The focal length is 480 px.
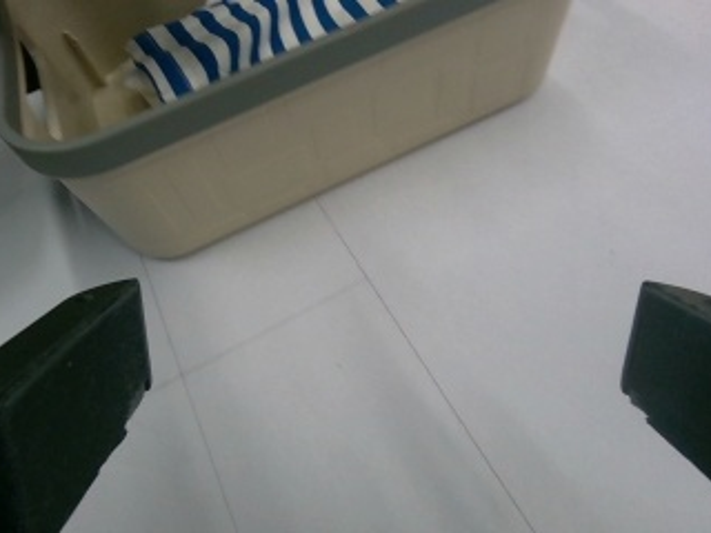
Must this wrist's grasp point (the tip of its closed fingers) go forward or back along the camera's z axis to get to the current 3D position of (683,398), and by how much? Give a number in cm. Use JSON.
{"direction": "back", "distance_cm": 3.3}

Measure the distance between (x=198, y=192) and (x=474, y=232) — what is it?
0.411ft

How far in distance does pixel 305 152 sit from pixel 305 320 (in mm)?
75

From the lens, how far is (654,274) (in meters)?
0.208

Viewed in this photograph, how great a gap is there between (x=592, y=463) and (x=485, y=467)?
0.121ft

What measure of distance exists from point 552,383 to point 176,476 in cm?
15.0

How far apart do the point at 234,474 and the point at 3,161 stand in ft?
0.824

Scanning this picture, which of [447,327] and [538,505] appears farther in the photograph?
[447,327]

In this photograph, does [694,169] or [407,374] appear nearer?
[407,374]

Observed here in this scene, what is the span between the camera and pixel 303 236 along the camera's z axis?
0.237 meters

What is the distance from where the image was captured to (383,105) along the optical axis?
0.214 meters

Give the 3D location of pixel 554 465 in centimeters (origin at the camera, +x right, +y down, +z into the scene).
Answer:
(7.1, 7.1, 17.4)

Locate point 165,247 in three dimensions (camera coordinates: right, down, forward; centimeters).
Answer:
(-9.0, -0.9, 22.5)

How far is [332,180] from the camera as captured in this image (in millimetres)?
239

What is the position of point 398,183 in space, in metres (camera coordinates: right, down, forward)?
(0.022, -0.042, 0.247)

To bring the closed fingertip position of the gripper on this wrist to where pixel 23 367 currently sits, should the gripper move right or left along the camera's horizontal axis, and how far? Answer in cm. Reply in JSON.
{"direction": "left", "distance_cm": 4.8}

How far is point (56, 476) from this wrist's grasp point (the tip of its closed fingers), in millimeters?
71

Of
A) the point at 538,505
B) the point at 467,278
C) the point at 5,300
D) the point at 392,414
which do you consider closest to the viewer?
the point at 538,505

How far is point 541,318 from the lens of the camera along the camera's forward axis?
0.203 metres

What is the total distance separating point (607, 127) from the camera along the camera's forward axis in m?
0.252

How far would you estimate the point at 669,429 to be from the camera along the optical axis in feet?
0.268

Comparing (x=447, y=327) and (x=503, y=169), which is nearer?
(x=447, y=327)

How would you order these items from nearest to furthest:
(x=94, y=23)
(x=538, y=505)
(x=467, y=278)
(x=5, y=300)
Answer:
(x=538, y=505) → (x=467, y=278) → (x=5, y=300) → (x=94, y=23)

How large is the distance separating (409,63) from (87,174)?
132 mm

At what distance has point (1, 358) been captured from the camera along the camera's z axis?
6.3 centimetres

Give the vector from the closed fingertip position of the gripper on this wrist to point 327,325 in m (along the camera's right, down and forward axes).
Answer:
(-0.017, 0.019, 0.098)

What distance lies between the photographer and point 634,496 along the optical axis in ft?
0.546
